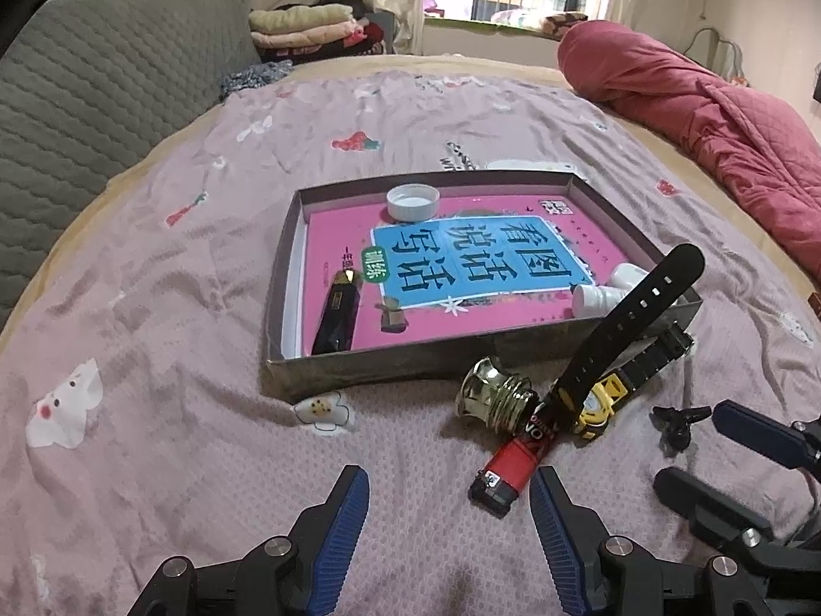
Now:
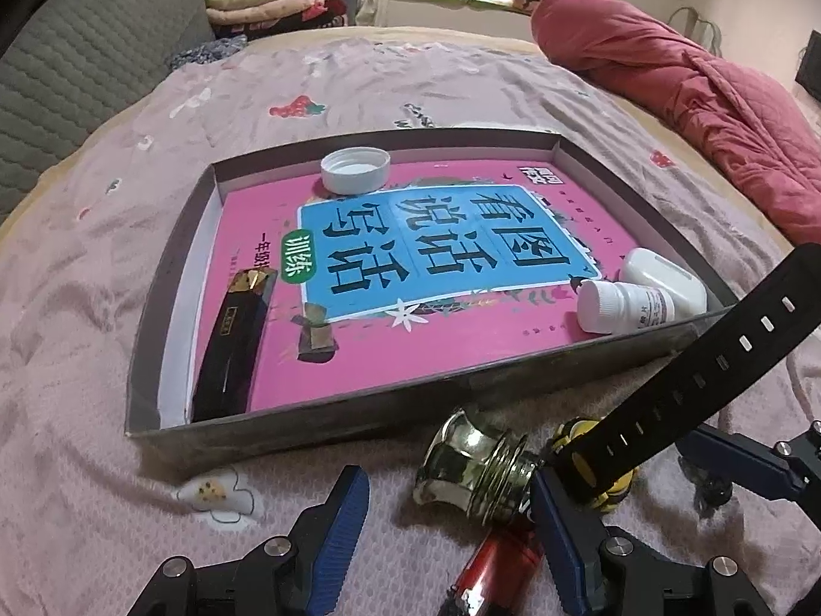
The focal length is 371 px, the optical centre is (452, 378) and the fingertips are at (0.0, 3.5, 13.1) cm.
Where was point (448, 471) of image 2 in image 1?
[476, 393]
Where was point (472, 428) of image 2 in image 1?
[492, 367]
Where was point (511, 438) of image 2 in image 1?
[517, 377]
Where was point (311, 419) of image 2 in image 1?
[394, 359]
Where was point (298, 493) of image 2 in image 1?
[378, 413]
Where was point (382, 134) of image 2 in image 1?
[432, 174]
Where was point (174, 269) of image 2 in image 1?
[284, 267]
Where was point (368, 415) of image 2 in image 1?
[429, 360]
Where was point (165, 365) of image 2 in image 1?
[284, 329]
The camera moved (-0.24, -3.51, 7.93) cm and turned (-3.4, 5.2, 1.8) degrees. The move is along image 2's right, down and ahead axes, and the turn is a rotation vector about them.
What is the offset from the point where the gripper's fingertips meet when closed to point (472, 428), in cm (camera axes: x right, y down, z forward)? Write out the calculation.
Match in image 1: (492, 367)
Lens distortion: small
Corrected for the turn = (492, 367) rotated by (3.4, -5.2, -1.8) degrees = (458, 344)
Shift in y = 344 - 428 = -84 px
Pixels from centre = 344 - 378 = -34 px
Depth = (focal length · move down - pixels from centre · move ahead) / shift = (371 · (-3.51) - (-34) · 7.93) / (-84) = (-1302.21 - (-269.62)) / (-84) = -1032.59 / (-84) = 12.3 cm
Right of the camera = (x - centre x) · depth / focal length = (472 - 452) · 12.3 / 371 = 0.7 cm
Down from the camera = (y - centre y) · depth / focal length = (428 - 378) · 12.3 / 371 = 1.7 cm
From the fingertips = (right, down, depth) - fingertips = (0.7, 1.7, 12.3) - (0.0, 3.5, 13.1) = (0.7, -1.8, -0.8) cm
Is that point where the fingertips would close? no
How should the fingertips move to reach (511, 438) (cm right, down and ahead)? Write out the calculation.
Match in image 1: (517, 377)
Lens distortion: small
Corrected for the turn = (517, 377) rotated by (3.4, -5.2, -1.8) degrees = (482, 354)
Shift in y = 354 - 438 = -84 px
Pixels from centre = 354 - 378 = -24 px
Depth = (focal length · move down - pixels from centre · move ahead) / shift = (371 · (-3.51) - (-24) · 7.93) / (-84) = (-1302.21 - (-190.32)) / (-84) = -1111.89 / (-84) = 13.2 cm
Right of the camera = (x - centre x) · depth / focal length = (511 - 452) · 13.2 / 371 = 2.1 cm
Down from the camera = (y - centre y) · depth / focal length = (438 - 378) · 13.2 / 371 = 2.1 cm
From the fingertips = (right, down, depth) - fingertips = (2.1, 2.1, 13.2) - (0.0, 3.5, 13.1) = (2.1, -1.4, 0.1) cm
Is that point where the fingertips would close? maybe
